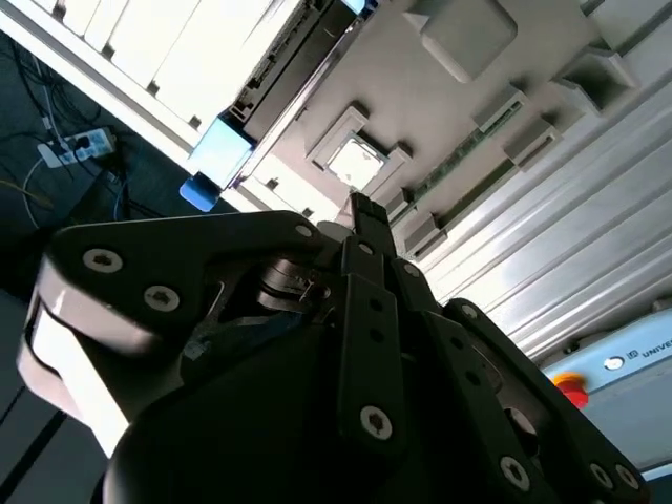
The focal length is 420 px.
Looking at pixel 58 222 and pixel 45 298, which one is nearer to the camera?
pixel 45 298

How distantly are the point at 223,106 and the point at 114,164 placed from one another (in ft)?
3.568

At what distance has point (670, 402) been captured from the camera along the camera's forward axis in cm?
42.3

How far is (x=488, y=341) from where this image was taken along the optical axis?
0.371 ft

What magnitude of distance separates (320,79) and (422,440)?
148mm

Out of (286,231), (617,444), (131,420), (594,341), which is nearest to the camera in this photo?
(131,420)

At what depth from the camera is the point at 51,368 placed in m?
0.084

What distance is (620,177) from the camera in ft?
1.096

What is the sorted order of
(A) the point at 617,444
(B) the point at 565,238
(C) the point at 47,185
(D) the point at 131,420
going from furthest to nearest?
(C) the point at 47,185
(A) the point at 617,444
(B) the point at 565,238
(D) the point at 131,420

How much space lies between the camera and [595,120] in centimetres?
31.3

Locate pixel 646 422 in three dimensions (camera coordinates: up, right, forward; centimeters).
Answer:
(-18.6, 33.6, 44.2)

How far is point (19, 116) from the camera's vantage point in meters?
1.197

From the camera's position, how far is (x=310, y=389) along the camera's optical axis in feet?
0.243

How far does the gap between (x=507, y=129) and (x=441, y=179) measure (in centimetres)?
6.3

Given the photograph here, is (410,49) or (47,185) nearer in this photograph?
(410,49)

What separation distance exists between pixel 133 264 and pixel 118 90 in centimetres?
31.6

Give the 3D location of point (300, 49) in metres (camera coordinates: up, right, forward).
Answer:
(0.078, -0.013, 0.162)

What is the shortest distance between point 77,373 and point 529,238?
0.370 metres

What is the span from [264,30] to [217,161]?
16.6 cm

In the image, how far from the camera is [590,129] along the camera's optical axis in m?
0.317

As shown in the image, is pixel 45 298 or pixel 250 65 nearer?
pixel 45 298

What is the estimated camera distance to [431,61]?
0.294 m

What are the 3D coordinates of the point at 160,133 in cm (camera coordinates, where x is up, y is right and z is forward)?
(9.6, -14.5, 34.3)
